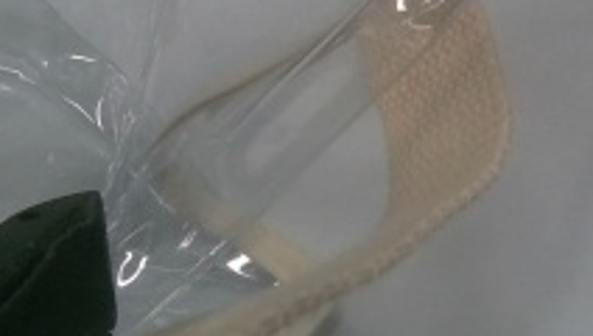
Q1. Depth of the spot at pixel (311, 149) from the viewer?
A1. The spot at pixel (311, 149) is at a depth of 0.220m.

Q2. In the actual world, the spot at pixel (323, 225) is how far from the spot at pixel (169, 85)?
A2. The estimated distance from the spot at pixel (169, 85) to the spot at pixel (323, 225) is 0.090m.

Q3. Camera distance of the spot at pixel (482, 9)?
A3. The camera sees the spot at pixel (482, 9) at a depth of 0.277m.

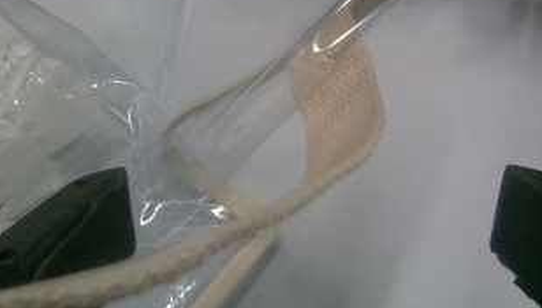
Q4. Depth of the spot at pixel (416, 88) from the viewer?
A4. The spot at pixel (416, 88) is at a depth of 0.264m.

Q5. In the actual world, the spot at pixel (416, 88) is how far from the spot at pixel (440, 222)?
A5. The estimated distance from the spot at pixel (440, 222) to the spot at pixel (416, 88) is 0.109m.

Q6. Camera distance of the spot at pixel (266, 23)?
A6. The camera sees the spot at pixel (266, 23) at a depth of 0.308m.

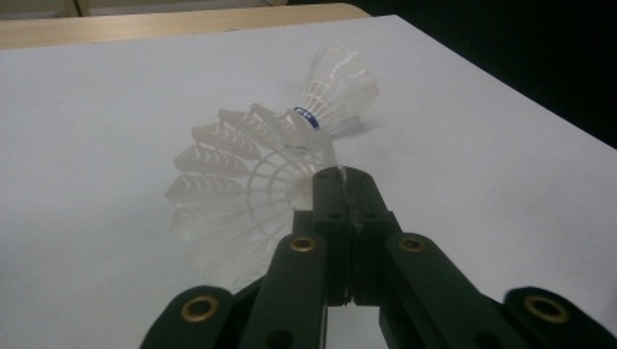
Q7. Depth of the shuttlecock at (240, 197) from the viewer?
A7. The shuttlecock at (240, 197) is at a depth of 0.152m.

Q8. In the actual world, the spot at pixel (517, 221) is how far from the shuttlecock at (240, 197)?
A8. The estimated distance from the shuttlecock at (240, 197) to the spot at pixel (517, 221) is 0.202m.

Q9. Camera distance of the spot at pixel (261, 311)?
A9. The camera sees the spot at pixel (261, 311) at a depth of 0.054m.

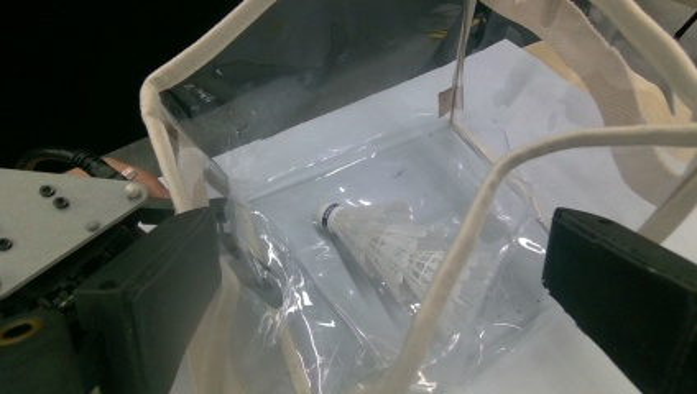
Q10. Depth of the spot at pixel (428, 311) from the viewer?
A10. The spot at pixel (428, 311) is at a depth of 0.116m.

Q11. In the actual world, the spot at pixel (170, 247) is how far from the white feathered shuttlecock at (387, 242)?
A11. The estimated distance from the white feathered shuttlecock at (387, 242) to the spot at pixel (170, 247) is 0.253m.

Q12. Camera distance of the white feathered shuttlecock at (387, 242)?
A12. The camera sees the white feathered shuttlecock at (387, 242) at a depth of 0.312m.

